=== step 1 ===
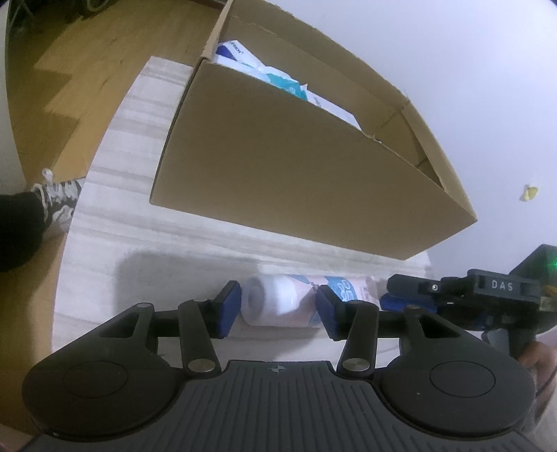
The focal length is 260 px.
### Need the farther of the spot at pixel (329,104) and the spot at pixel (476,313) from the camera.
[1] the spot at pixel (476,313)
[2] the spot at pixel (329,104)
[2] the spot at pixel (329,104)

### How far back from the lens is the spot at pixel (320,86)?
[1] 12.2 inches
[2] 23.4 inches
[1] 12.2 inches

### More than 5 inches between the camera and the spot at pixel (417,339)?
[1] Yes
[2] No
[2] No

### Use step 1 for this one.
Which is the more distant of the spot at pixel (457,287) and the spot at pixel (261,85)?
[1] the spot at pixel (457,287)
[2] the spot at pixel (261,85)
[1] the spot at pixel (457,287)

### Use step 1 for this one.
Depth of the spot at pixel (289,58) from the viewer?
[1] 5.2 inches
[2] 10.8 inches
[2] 10.8 inches

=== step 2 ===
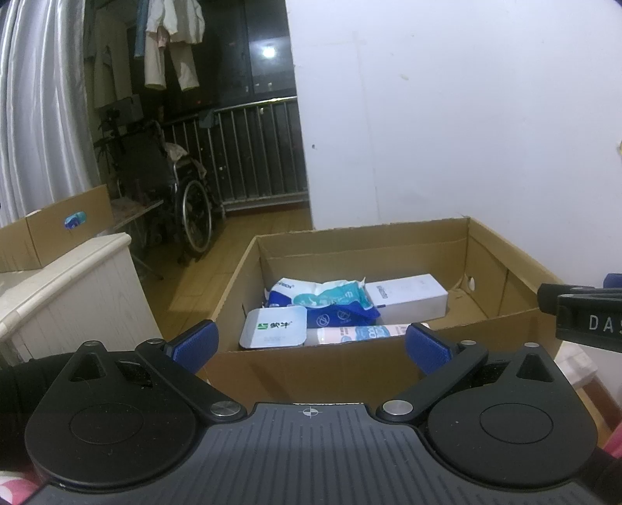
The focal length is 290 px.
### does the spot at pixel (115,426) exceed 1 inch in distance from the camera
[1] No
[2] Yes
[2] Yes

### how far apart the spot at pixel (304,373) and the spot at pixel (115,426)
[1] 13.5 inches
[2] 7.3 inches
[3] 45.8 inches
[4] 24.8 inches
[2] 7.3 inches

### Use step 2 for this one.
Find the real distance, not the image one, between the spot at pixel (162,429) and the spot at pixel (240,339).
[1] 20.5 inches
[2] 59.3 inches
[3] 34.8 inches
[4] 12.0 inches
[4] 12.0 inches

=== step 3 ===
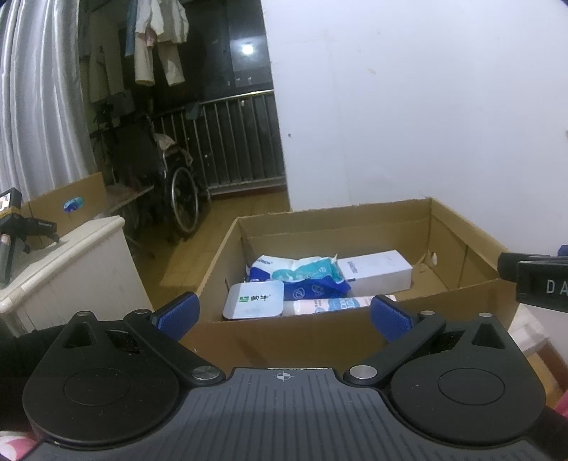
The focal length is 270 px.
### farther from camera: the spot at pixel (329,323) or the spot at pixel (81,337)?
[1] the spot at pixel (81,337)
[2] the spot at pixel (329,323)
[2] the spot at pixel (329,323)

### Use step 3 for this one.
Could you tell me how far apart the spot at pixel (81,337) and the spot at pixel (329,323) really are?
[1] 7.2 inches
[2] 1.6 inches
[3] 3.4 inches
[1] 7.2 inches

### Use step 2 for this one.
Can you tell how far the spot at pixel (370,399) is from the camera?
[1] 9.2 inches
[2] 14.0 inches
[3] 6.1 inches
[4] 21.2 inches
[1] 9.2 inches

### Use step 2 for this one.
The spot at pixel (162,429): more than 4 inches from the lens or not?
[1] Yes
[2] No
[2] No

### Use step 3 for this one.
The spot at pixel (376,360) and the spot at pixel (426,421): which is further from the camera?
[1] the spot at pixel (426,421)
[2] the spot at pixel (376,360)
[2] the spot at pixel (376,360)

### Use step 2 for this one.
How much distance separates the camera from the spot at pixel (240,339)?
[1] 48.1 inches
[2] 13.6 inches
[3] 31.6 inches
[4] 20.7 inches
[2] 13.6 inches

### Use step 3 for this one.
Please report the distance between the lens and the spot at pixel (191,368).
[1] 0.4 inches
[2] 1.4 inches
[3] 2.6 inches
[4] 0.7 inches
[3] 2.6 inches

